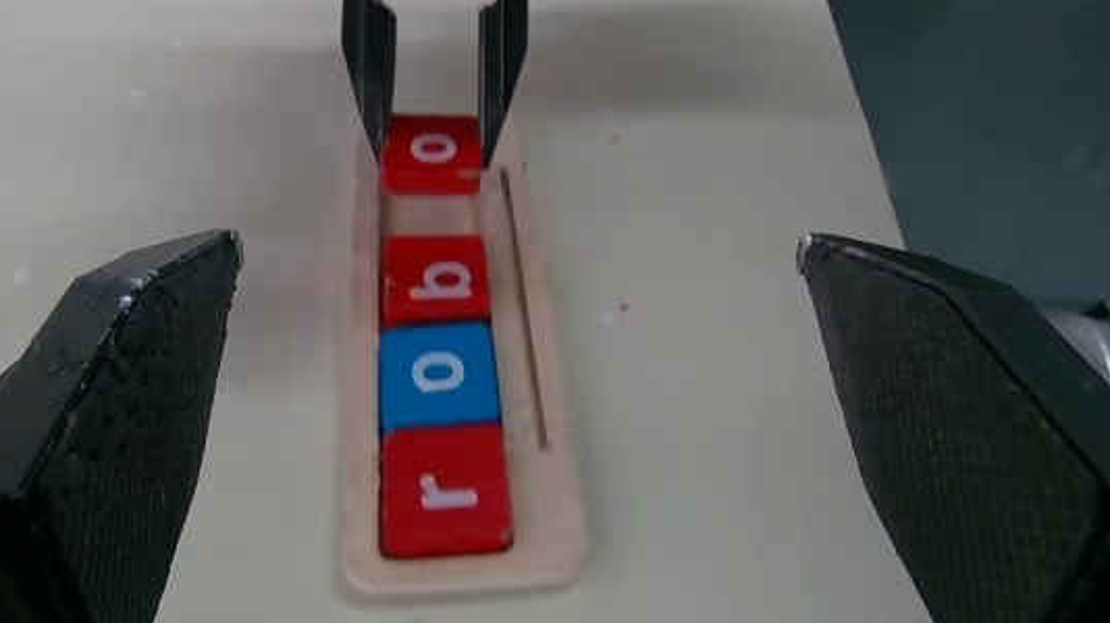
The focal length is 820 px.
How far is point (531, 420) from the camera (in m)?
0.215
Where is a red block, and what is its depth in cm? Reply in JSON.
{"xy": [443, 474], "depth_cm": 20.0}
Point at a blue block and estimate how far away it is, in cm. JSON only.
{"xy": [435, 370], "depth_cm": 22.1}
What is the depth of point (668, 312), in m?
0.243
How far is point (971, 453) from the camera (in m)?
0.070
